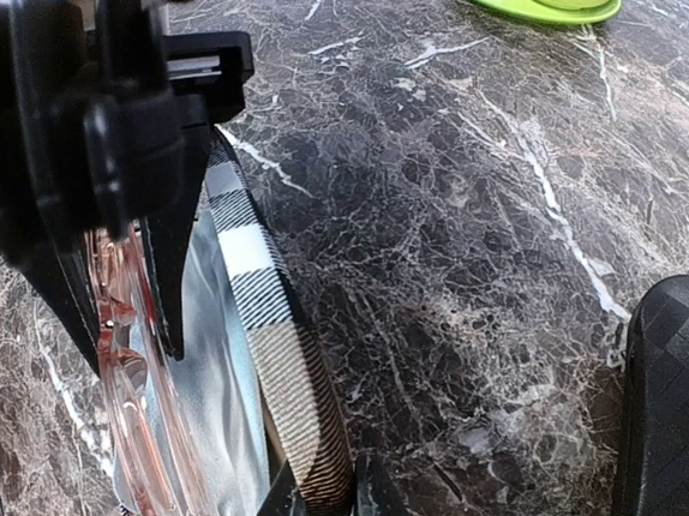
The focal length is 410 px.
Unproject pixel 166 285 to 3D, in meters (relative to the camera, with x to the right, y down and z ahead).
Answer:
(-0.054, 0.008, 0.117)

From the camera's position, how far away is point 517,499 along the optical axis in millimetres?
127

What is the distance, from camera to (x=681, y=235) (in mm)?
163

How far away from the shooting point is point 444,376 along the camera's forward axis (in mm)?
155

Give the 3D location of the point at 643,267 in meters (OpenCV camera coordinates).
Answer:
(0.142, 0.004, 0.160)

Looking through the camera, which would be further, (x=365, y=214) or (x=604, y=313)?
(x=365, y=214)

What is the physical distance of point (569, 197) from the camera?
0.183m

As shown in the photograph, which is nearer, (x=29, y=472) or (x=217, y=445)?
(x=217, y=445)

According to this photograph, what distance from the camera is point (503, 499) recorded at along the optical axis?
0.420 ft

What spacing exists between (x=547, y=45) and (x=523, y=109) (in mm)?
81

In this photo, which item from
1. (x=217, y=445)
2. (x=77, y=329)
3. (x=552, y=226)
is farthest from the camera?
(x=552, y=226)

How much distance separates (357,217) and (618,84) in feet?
0.666

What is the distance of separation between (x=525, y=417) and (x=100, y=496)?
0.628ft

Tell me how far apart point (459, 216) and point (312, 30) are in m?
0.201

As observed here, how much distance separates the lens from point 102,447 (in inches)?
6.25

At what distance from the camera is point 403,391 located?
0.507ft

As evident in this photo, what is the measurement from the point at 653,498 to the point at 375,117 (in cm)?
22.4

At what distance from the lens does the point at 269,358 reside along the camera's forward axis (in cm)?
8.2

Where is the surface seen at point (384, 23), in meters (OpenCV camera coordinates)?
(0.032, -0.178, 0.277)

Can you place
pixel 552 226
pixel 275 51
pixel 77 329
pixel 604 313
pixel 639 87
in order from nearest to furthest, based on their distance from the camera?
pixel 77 329 → pixel 604 313 → pixel 552 226 → pixel 639 87 → pixel 275 51

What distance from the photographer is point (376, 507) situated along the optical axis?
6.8 centimetres

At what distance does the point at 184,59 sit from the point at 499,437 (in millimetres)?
167

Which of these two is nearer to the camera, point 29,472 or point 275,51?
point 29,472
